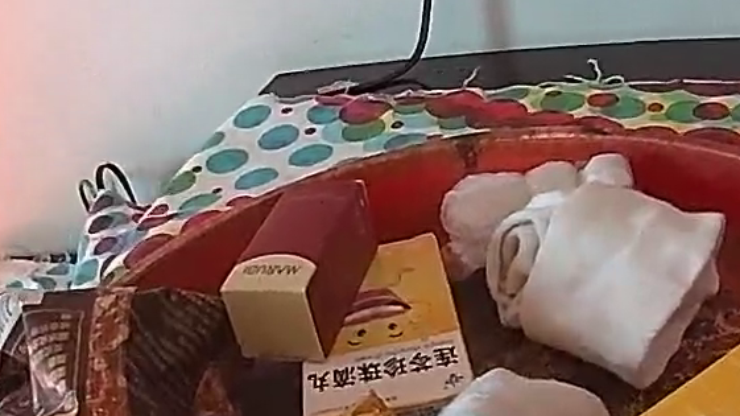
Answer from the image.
**Question:** Is the dark red box at (304, 280) narrow enough to fit between the fingers when they open to 0.08 m? Return JSON.
**Answer:** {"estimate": true}

**Question:** To end up at the dark red box at (304, 280), should the white rolled sock be nudged left or right? Return JSON.
**Answer:** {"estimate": "left"}

